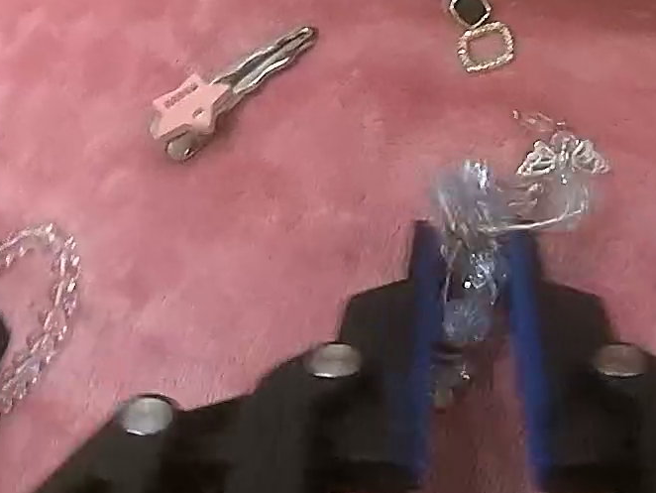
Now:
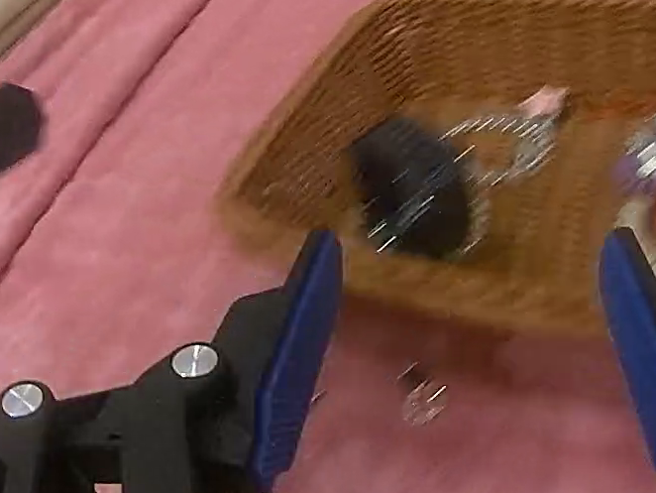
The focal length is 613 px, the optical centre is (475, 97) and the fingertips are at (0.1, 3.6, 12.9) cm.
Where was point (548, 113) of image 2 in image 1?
out of view
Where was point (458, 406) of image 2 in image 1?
[536, 50]
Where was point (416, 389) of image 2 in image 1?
[471, 28]
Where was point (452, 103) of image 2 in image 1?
out of view
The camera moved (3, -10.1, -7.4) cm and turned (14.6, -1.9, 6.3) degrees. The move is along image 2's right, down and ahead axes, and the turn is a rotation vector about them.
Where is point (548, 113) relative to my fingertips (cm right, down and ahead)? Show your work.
In image 1: out of view, so can't triangulate
Estimated depth: about 31.4 cm
Right of the camera = (x - centre x) * depth / focal length = (548 - 475) * 31.4 / 613 = 3.7 cm
Down from the camera = (y - centre y) * depth / focal length = (113 - 97) * 31.4 / 613 = 0.8 cm
Offset = (right, down, depth) - fingertips = (3.7, 0.8, 31.4) - (0.1, 3.6, 12.9) = (3.6, -2.8, 18.5) cm
Would the fingertips close on that exact spot? no
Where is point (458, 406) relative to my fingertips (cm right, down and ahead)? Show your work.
In image 1: (536, 50)
Lens distortion: too large to triangulate
Estimated depth: about 22.6 cm
Right of the camera: about -0.7 cm
Down from the camera: about 12.5 cm
Offset = (right, down, depth) - fingertips = (-0.7, 12.5, 22.6) - (0.1, 3.6, 12.9) = (-0.8, 8.9, 9.7) cm
Would the fingertips close on that exact spot? no
